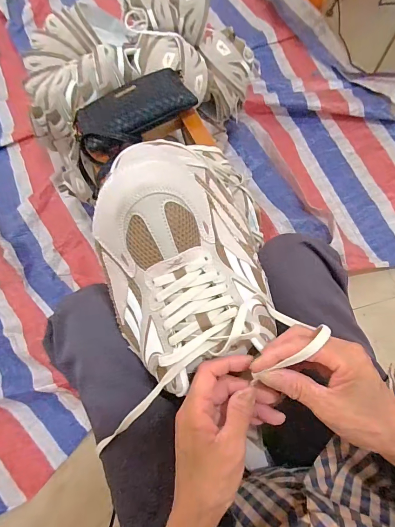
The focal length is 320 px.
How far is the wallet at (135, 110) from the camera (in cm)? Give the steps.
Endpoints: (77, 140), (185, 86)
Actual size ≈ 22.2 cm
Size in pixels = √((185 - 77)² + (140 - 86)²) = 121 px
Depth = focal length · actual size / size in pixels = 320 · 22.2 / 121 = 58.7 cm
